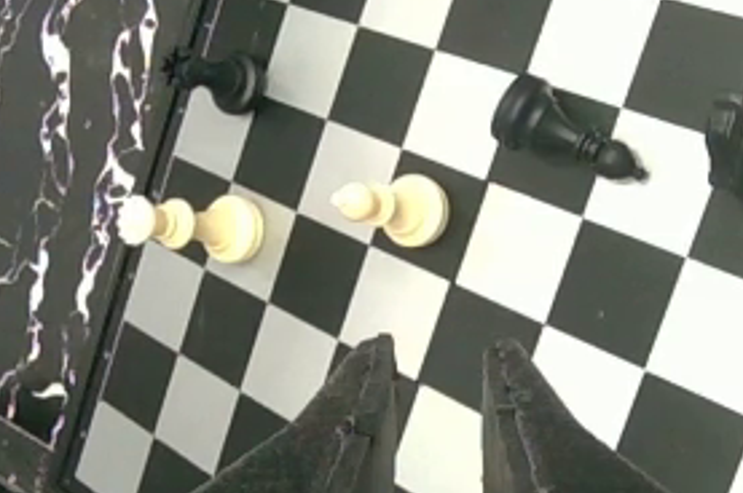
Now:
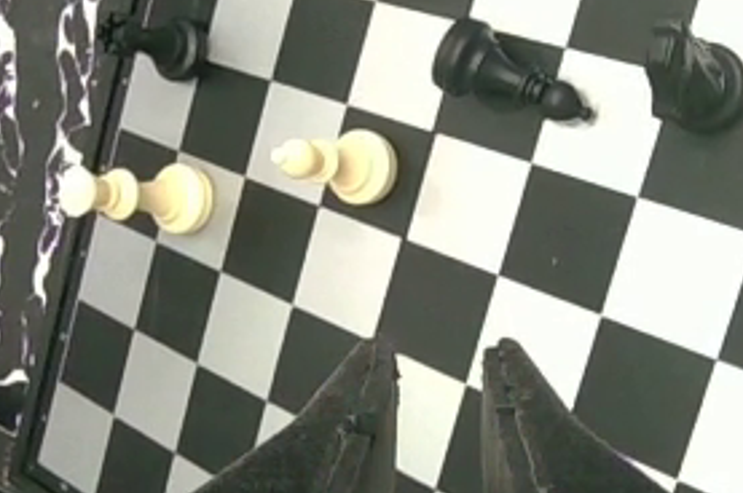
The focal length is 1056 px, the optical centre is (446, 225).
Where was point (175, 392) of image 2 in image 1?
[216, 417]
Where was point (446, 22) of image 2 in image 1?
[506, 77]
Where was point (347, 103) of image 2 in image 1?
[402, 146]
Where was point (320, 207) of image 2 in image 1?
[370, 247]
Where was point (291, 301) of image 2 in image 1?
[336, 336]
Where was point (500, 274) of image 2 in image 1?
[546, 323]
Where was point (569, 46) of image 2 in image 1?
[625, 107]
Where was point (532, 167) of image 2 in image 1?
[583, 221]
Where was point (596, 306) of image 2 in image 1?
[640, 361]
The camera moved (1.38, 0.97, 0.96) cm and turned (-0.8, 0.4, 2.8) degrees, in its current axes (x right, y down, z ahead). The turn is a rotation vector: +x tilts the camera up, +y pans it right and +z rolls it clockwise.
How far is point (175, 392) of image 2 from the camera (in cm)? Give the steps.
In image 1: (216, 417)
Lens distortion: small
With the camera's turn undone = (216, 417) rotated by (0.8, -0.4, -2.8) degrees = (218, 413)
Parallax in x = 218 − 175 = 43 px
Pixels from centre = 218 − 446 = -228 px
Depth = (focal length × move right − pixels from centre × move ahead) / parallax = (1056 × 1.38 − (-228) × 0.96) / 43 = (1457.28 − (-218.88)) / 43 = 1676.16 / 43 = 39.0 cm
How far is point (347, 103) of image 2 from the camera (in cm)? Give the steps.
In image 1: (402, 146)
Lens distortion: small
With the camera's turn undone = (402, 146) rotated by (0.8, -0.4, -2.8) degrees = (390, 134)
Parallax in x = 390 − 347 = 43 px
Pixels from centre = 390 − 446 = -56 px
Depth = (focal length × move right − pixels from centre × move ahead) / parallax = (1056 × 1.38 − (-56) × 0.96) / 43 = (1457.28 − (-53.76)) / 43 = 1511.04 / 43 = 35.1 cm
